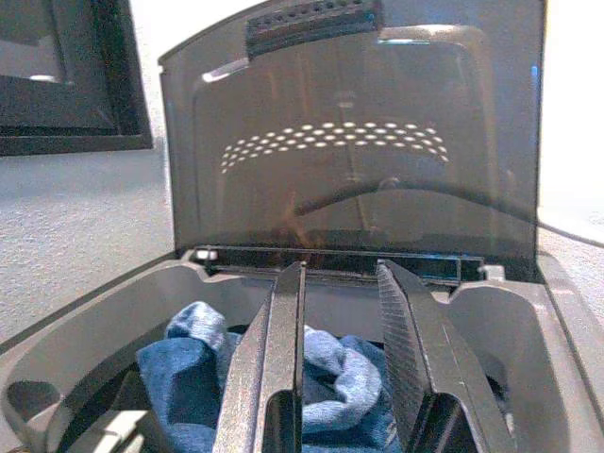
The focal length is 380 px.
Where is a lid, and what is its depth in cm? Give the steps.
Pixel: (344, 125)
Edges: (168, 126), (537, 139)
Size in the image = √((537 − 168)² + (139 − 126)²) = 369 px
Real size ≈ 42.0 cm
Depth = focal length × real size / size in the image = 380 × 42.0 / 369 = 43.3 cm
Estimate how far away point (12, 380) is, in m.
0.299
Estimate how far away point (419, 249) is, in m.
0.384
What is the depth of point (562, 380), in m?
0.194
